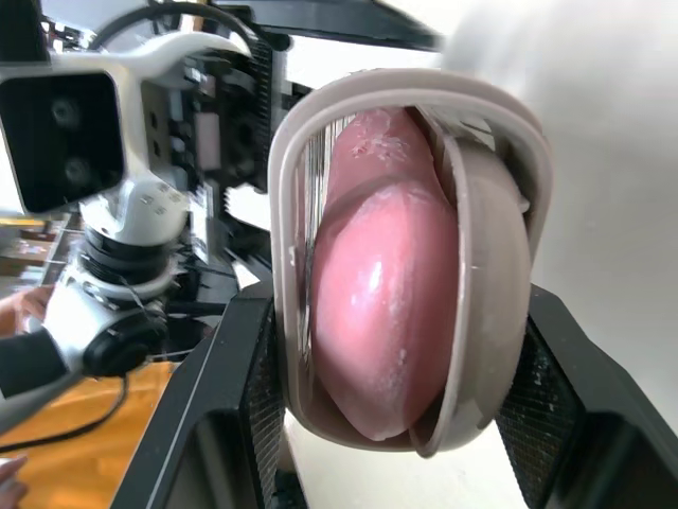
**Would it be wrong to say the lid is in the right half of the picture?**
No

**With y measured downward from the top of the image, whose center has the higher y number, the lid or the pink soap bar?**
The pink soap bar

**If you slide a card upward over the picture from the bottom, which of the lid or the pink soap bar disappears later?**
The lid

